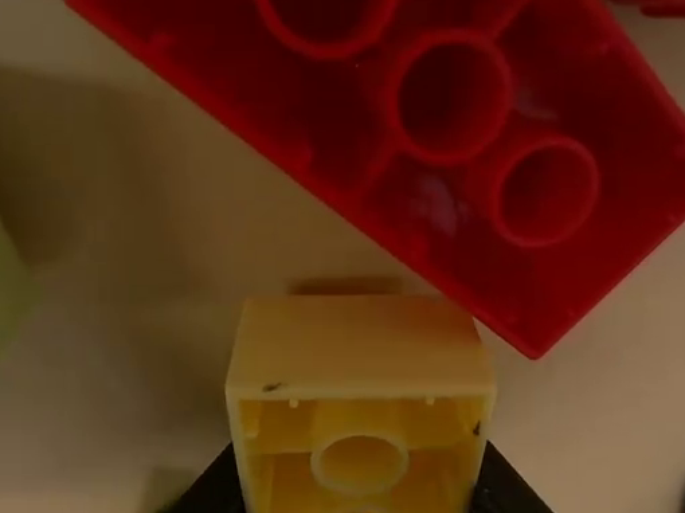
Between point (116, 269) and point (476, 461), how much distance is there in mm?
60

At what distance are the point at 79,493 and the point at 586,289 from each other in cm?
9.5

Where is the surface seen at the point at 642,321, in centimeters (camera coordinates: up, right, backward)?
(-1.3, 5.8, -9.9)

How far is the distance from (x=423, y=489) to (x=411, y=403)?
1.6 cm

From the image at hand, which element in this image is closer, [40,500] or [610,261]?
[610,261]

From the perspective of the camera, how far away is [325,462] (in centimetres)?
7.1

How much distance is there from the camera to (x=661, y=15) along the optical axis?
0.060 metres

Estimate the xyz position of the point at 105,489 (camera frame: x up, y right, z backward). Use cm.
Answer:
(-4.4, -4.5, -9.8)

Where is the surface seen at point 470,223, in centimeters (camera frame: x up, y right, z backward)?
(0.4, 1.5, -6.0)

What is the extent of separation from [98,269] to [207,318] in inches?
0.72

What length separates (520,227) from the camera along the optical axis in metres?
0.061

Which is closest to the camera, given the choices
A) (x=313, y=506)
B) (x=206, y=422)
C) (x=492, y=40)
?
(x=492, y=40)

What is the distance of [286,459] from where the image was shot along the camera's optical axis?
7.4cm

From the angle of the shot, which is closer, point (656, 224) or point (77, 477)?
point (656, 224)

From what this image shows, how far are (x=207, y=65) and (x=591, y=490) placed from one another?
0.120 m

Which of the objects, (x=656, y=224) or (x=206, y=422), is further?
(x=206, y=422)

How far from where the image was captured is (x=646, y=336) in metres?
0.101

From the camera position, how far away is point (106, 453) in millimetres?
95

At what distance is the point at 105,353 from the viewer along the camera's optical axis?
8.7cm

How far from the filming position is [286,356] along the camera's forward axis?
0.221 ft

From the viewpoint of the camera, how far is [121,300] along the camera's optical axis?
83mm

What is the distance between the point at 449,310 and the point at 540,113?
3.3 centimetres

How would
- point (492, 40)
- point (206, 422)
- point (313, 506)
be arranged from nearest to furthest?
point (492, 40), point (313, 506), point (206, 422)
